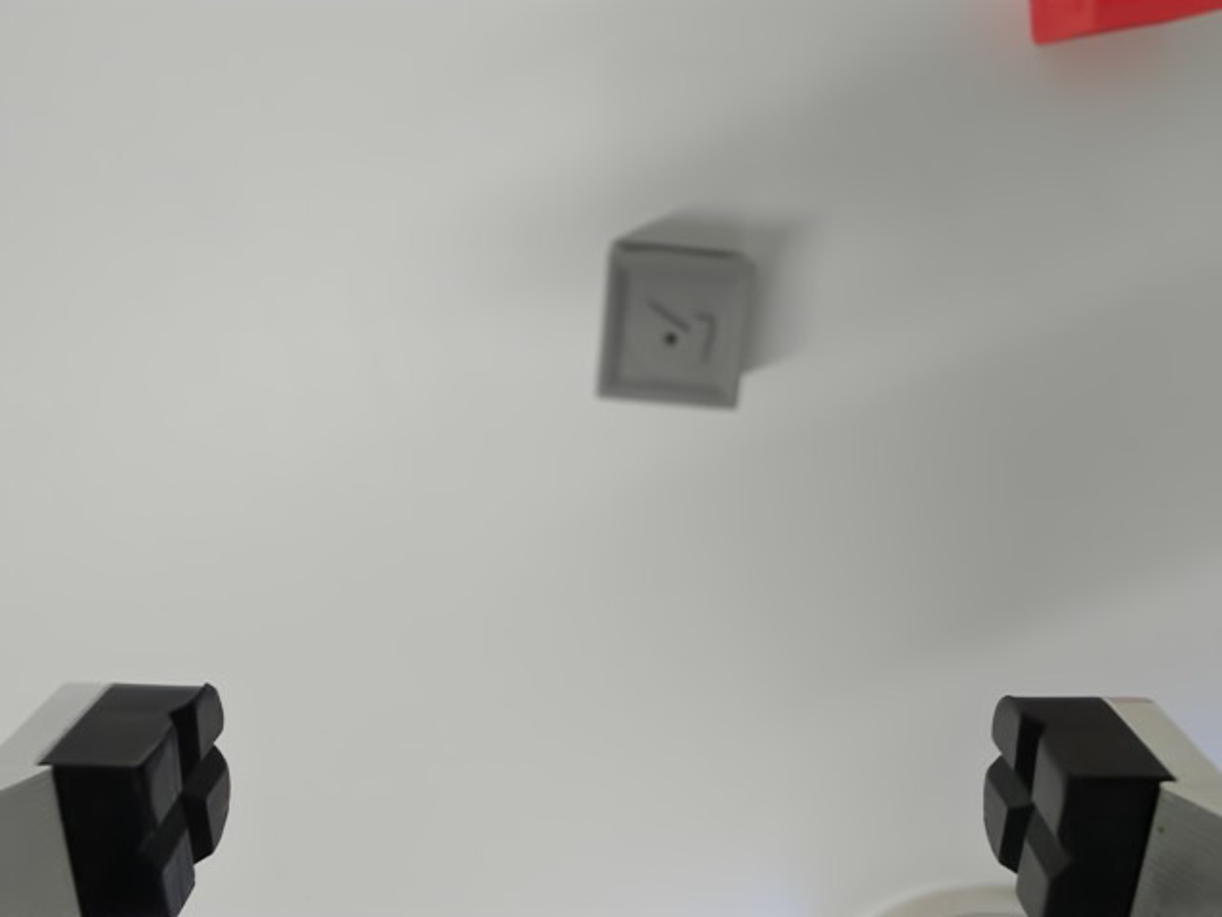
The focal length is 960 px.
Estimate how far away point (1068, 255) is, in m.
0.397
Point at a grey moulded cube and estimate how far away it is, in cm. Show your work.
Location: (676, 300)
Edges: (606, 318), (747, 330)
Apparent size = √((747 − 606)² + (330 − 318)²) = 142 px
True size ≈ 5.2 cm
Distance = focal length × true size ÷ apparent size = 960 × 5.2 ÷ 142 = 35.2 cm
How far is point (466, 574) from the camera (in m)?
0.441
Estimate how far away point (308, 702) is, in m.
0.460
